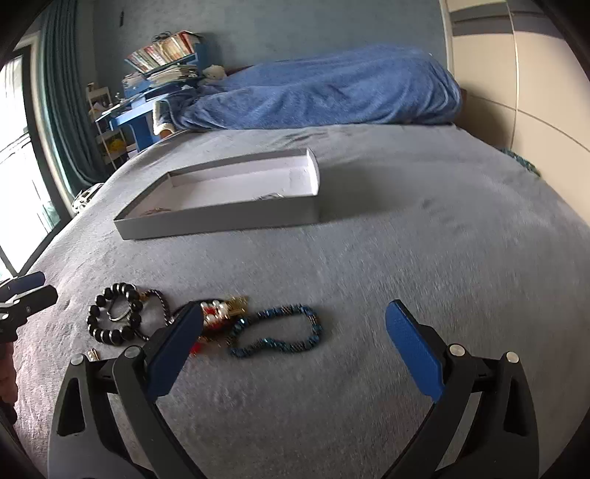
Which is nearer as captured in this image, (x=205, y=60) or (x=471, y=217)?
(x=471, y=217)

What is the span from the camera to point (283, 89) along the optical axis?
787 mm

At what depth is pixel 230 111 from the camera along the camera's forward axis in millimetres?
847

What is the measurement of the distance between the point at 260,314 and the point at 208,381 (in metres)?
0.066

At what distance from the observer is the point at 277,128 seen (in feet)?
2.731

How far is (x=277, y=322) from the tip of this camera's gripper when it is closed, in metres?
0.044

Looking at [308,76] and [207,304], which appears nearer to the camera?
[207,304]

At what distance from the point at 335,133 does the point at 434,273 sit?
1.750ft

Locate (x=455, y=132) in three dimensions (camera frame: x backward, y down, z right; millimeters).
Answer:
(-597, -399, 599)

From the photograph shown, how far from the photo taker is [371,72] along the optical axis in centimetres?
70.7

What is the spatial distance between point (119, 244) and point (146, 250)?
0.076 metres

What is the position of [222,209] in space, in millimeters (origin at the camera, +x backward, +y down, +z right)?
(-241, -35, -77)

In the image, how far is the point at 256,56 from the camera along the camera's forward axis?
1250mm

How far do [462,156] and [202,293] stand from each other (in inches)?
23.69

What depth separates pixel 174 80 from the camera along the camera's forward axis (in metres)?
0.921

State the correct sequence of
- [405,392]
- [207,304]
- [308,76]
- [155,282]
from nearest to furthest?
[405,392]
[207,304]
[155,282]
[308,76]

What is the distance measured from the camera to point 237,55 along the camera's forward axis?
48.78 inches

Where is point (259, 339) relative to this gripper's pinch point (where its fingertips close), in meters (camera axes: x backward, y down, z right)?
(-0.023, 0.034, -0.025)

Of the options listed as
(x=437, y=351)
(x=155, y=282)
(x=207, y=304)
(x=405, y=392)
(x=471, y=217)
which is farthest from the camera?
(x=471, y=217)

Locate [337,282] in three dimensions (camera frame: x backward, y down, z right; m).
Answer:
(-0.187, 0.034, 0.038)

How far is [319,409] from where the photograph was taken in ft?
0.353

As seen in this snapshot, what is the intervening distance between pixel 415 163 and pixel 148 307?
47.9cm

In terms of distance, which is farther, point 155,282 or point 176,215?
point 176,215

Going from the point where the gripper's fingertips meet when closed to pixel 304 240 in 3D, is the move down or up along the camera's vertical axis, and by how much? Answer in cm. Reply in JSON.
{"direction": "up", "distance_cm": 3.8}

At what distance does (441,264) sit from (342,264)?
0.326ft

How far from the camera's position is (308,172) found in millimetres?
368

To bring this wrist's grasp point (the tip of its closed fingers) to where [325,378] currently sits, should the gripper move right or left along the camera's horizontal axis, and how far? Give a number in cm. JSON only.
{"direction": "right", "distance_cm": 2.0}
